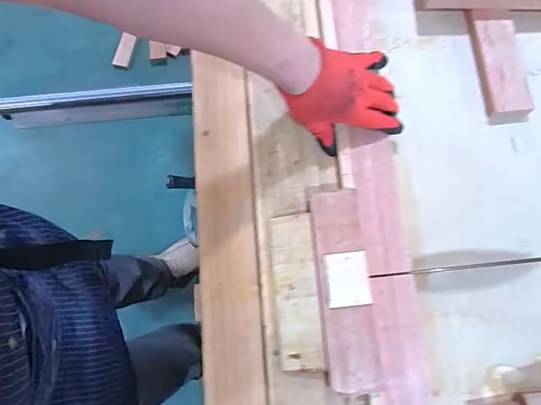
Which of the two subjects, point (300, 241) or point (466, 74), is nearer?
point (300, 241)

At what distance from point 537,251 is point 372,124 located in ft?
0.898

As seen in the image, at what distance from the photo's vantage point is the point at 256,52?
1.163 feet

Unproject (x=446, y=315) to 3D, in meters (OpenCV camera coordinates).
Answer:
(0.223, 0.143, 0.494)

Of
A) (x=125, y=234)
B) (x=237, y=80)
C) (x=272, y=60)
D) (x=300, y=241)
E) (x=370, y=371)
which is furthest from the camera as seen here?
(x=125, y=234)

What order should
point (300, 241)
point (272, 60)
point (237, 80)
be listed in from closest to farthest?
1. point (272, 60)
2. point (300, 241)
3. point (237, 80)

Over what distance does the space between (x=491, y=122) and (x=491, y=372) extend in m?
0.328

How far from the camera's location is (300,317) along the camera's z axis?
0.463 metres

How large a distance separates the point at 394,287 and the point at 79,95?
582mm

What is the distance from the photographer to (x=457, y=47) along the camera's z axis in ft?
1.827

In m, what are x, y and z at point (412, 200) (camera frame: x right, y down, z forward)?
(0.195, -0.003, 0.531)

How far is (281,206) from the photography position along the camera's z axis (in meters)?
0.499

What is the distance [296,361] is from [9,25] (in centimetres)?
168.2

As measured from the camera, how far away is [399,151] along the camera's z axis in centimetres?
54.4

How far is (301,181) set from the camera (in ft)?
1.672

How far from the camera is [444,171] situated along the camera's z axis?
0.537 metres

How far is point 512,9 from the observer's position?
0.550 metres

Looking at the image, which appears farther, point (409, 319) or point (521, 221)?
point (521, 221)

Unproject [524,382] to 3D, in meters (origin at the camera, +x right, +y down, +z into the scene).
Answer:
(0.309, 0.219, 0.472)

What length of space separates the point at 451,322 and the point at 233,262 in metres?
0.288

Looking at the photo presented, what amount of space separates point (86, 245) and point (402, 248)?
17.49 inches

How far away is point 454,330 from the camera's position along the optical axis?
1.607ft

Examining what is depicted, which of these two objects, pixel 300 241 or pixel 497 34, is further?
pixel 497 34
